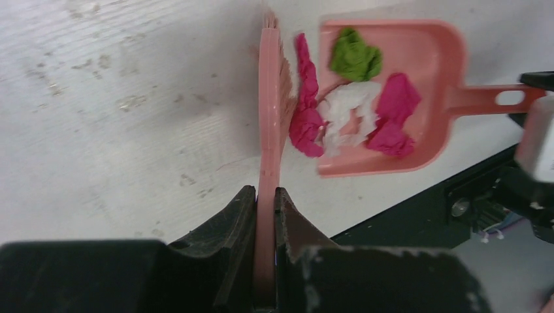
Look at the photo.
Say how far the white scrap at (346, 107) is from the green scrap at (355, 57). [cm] 4.5 cm
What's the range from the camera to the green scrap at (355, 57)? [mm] 246 mm
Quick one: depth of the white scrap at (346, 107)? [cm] 26.2 cm
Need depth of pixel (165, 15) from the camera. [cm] 19.6 cm
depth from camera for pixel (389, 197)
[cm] 34.6 cm
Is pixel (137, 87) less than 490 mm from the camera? yes
